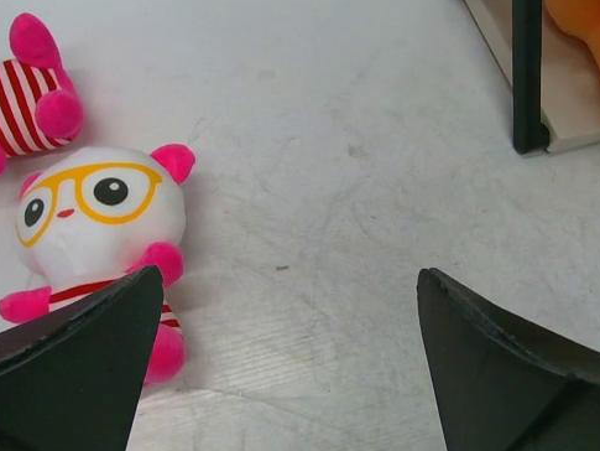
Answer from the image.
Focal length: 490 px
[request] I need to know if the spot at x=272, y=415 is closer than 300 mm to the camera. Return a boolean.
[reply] false
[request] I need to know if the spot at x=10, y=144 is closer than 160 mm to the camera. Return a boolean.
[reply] false
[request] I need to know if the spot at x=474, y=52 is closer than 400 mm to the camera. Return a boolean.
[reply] false
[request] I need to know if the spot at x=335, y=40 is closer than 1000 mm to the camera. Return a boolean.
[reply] true
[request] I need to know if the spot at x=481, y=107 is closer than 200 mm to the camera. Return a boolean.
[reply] false
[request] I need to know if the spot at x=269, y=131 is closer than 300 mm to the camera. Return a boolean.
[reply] false
